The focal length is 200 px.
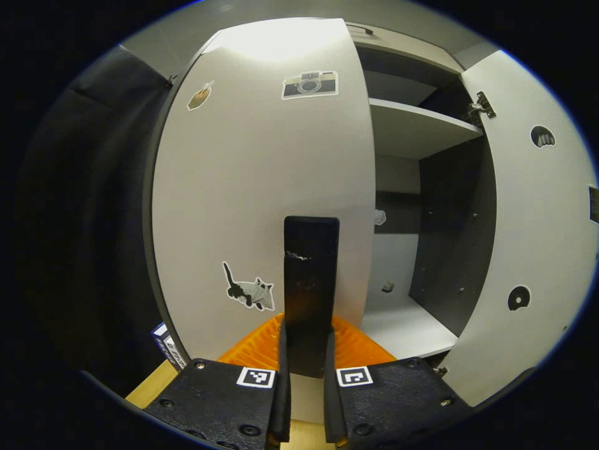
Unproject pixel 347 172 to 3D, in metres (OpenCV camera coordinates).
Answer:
(0.034, -0.043, 0.136)

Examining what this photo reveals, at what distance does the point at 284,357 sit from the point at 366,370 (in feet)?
0.140

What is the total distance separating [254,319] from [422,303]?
1.348 ft

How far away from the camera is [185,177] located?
0.556 ft

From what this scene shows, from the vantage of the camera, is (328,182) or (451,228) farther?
(451,228)

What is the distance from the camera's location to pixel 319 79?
0.438ft

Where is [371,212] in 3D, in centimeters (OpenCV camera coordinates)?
(5.1, -1.0, 13.4)

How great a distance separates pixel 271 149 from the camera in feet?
0.484

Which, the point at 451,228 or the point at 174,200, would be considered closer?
the point at 174,200

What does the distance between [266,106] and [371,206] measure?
131 millimetres

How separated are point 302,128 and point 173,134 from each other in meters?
0.153

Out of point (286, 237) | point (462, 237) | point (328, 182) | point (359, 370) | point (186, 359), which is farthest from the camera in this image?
point (462, 237)

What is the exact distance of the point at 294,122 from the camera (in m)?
0.141

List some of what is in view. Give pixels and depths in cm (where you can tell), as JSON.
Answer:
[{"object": "shoe cabinet", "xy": [422, 250], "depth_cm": 41.0}, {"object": "cat sticker", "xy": [249, 290], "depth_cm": 16.2}, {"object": "hinge", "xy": [482, 107]}, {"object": "white shelf", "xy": [417, 129], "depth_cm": 23.8}]

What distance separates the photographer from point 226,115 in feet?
0.511

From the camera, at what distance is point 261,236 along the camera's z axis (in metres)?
0.154

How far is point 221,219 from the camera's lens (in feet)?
0.533

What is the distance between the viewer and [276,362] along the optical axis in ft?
0.256
